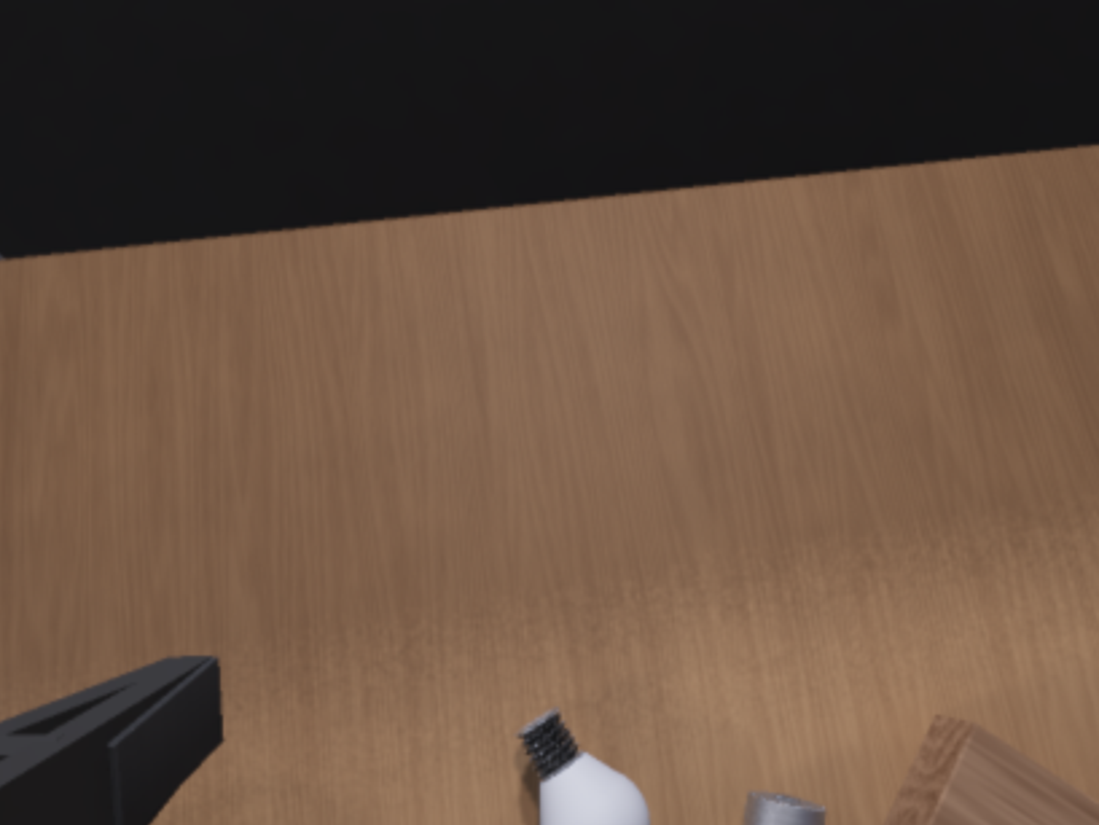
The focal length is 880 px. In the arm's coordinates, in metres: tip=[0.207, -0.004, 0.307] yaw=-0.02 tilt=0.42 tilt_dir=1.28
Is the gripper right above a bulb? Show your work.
Bulb: pixel (581, 796)
Spot straight below the gripper: (590, 658)
Error right in the picture ~ -0.002 m
Error up in the picture ~ -0.039 m
Picture right, in the arm's axes = (cos(yaw), sin(yaw)) = (cos(-0.02), sin(-0.02)) = (1.000, -0.020)
Picture up, in the arm's axes = (-sin(yaw), cos(yaw)) = (0.020, 1.000)
Move = error right * picture right + error up * picture up = -0.002 * (1.000, -0.020) + (-0.039) * (0.020, 1.000) = (-0.003, -0.039) m
New position = tip + move = (0.207, -0.004) + (-0.003, -0.039) = (0.204, -0.043) m
Length of the move = sqrt((-0.003)**2 + (-0.039)**2) = 0.039 m
Lined up (within 0.02 m)? 0.039 >= 0.02, so no
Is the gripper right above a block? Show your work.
Block: pixel (998, 804)
Spot straight below the gripper: (590, 658)
Error right in the picture ~ 0.130 m
Error up in the picture ~ -0.042 m
Picture right, in the arm's axes = (cos(yaw), sin(yaw)) = (cos(-0.02), sin(-0.02)) = (1.000, -0.020)
Picture up, in the arm's axes = (-sin(yaw), cos(yaw)) = (0.020, 1.000)
Move = error right * picture right + error up * picture up = 0.130 * (1.000, -0.020) + (-0.042) * (0.020, 1.000) = (0.129, -0.045) m
New position = tip + move = (0.207, -0.004) + (0.129, -0.045) = (0.336, -0.049) m
Length of the move = sqrt(0.129**2 + (-0.045)**2) = 0.137 m
Lined up (within 0.02 m)? 0.137 >= 0.02, so no
